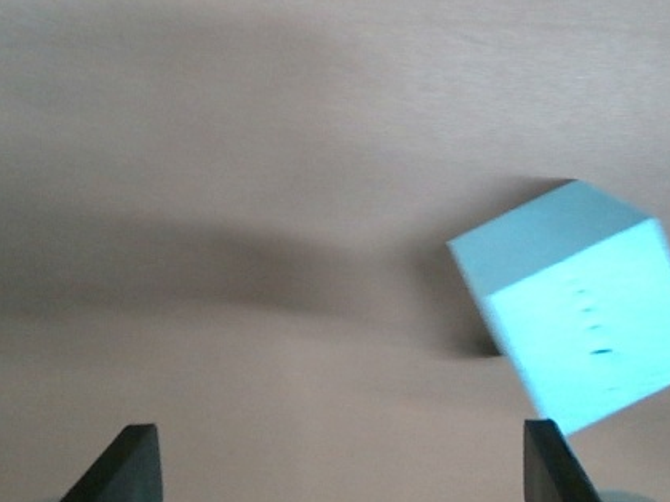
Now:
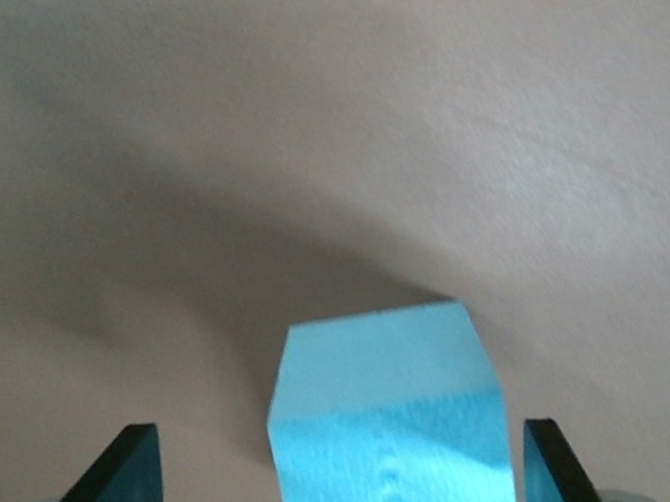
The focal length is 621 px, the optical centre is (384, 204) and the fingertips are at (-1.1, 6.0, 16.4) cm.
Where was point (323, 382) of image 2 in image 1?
[506, 262]
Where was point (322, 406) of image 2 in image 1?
[518, 274]
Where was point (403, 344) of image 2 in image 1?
[552, 219]
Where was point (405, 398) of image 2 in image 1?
[578, 251]
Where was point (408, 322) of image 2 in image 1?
[545, 205]
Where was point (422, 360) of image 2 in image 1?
[575, 224]
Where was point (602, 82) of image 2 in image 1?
out of view
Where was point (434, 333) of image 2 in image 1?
[571, 205]
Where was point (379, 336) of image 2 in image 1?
[530, 221]
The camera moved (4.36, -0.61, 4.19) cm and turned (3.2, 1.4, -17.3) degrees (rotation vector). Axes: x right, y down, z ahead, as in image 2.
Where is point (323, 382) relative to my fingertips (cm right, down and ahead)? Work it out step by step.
Same point in image 1: (506, 262)
Lens distortion: small
Corrected for the turn = (506, 262) rotated by (-3.2, -1.4, 17.3) degrees = (463, 328)
Disparity in x = 463 − 323 = 140 px
Pixels from centre = 463 − 384 = 79 px
Depth = (focal length × move right − pixels from centre × move ahead) ÷ disparity = (621 × 4.36 − 79 × 4.19) ÷ 140 = (2707.56 − 331.01) ÷ 140 = 2376.55 ÷ 140 = 17.0 cm
Right of the camera = (x − centre x) × depth ÷ focal length = (323 − 384) × 17.0 ÷ 621 = -1.7 cm
Down from the camera = (y − centre y) × depth ÷ focal length = (382 − 204) × 17.0 ÷ 621 = 4.9 cm
Offset = (right, down, depth) − fingertips = (-1.7, 4.9, 17.0) − (-1.1, 6.0, 16.4) = (-0.6, -1.1, 0.6) cm
If I closed now, would that point be between the fingertips? maybe
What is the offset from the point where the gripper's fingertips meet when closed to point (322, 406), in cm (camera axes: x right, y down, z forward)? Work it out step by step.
Same point in image 1: (518, 274)
Lens distortion: small
Corrected for the turn = (518, 274) rotated by (-3.2, -1.4, 17.3) degrees = (471, 343)
Disparity in x = 471 − 322 = 149 px
Pixels from centre = 471 − 384 = 87 px
Depth = (focal length × move right − pixels from centre × move ahead) ÷ disparity = (621 × 4.36 − 87 × 4.19) ÷ 149 = (2707.56 − 364.53) ÷ 149 = 2343.03 ÷ 149 = 15.7 cm
Right of the camera = (x − centre x) × depth ÷ focal length = (322 − 384) × 15.7 ÷ 621 = -1.6 cm
Down from the camera = (y − centre y) × depth ÷ focal length = (406 − 204) × 15.7 ÷ 621 = 5.1 cm
Offset = (right, down, depth) − fingertips = (-1.6, 5.1, 15.7) − (-1.1, 6.0, 16.4) = (-0.5, -0.9, -0.7) cm
If I closed now, would that point be between the fingertips? yes
